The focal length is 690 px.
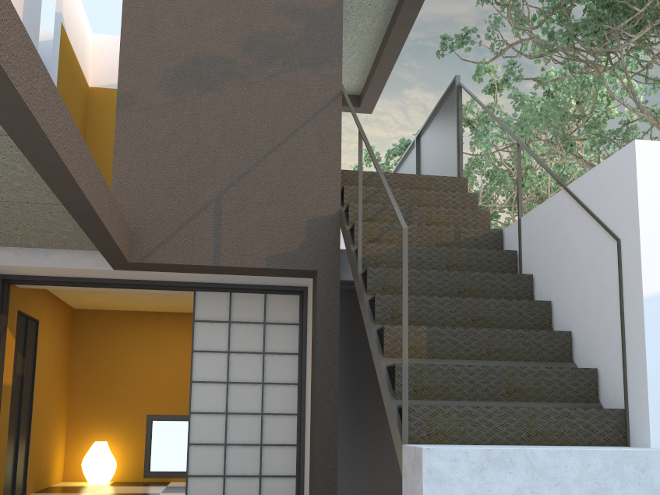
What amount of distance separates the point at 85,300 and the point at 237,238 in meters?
3.28

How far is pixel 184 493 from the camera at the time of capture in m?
6.84

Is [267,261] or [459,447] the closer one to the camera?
[459,447]

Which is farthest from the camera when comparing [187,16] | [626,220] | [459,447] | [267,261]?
[187,16]

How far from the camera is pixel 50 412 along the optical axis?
727cm

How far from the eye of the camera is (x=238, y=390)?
5.77 meters

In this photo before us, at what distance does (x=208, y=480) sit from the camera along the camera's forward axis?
5552 millimetres

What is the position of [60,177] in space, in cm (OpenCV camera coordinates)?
(-130, -33, 337)

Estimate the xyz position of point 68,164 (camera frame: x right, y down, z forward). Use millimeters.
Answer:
(-1218, -381, 3255)

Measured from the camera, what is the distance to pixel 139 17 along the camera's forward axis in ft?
18.4

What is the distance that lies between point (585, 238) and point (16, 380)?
503 cm

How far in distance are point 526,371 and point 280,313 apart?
2.81 m

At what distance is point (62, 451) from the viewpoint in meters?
7.83

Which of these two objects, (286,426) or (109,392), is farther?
(109,392)

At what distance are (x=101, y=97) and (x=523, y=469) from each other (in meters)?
7.77

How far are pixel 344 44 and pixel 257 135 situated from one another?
3.27m

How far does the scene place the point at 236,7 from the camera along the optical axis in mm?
5747

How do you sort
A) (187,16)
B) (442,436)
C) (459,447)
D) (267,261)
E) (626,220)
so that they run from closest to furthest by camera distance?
(459,447) → (442,436) → (626,220) → (267,261) → (187,16)

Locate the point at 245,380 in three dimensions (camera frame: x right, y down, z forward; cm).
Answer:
(-72, 114, 579)

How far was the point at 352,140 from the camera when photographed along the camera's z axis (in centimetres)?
1881

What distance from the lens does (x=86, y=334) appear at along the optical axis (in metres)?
8.29

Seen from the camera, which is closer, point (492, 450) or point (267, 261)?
point (492, 450)

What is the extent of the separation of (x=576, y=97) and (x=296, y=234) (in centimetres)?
575
